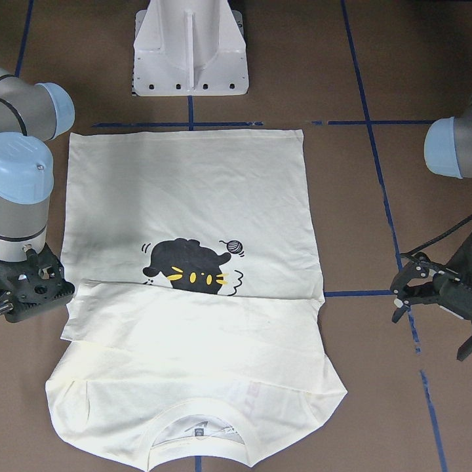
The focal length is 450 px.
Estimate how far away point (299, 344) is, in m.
0.788
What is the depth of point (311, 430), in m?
0.746
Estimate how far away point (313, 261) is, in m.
0.873
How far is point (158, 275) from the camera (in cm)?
84.8
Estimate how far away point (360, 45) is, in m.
1.123
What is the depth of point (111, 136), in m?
0.969
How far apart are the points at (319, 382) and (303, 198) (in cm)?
36.4
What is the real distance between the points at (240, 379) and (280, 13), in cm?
90.6
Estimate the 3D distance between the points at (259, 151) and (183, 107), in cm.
20.3
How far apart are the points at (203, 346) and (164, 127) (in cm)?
48.6
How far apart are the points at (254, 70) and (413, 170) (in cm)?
42.7
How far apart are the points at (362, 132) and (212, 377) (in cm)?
62.6
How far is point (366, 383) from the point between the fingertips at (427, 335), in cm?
22.3
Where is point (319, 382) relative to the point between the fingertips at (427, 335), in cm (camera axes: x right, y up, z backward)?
-10.8, -11.3, -16.3
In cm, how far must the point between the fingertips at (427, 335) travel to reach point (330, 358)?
22.9
